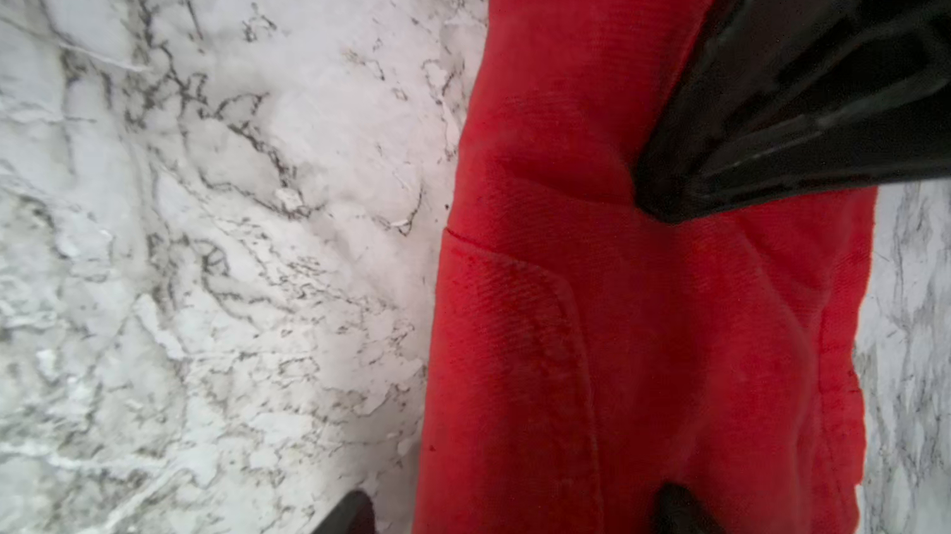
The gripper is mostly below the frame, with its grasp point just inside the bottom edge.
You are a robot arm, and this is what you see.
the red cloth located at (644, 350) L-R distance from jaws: 29 mm right.
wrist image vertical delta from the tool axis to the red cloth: 31 mm up.
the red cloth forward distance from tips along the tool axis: 18 mm.
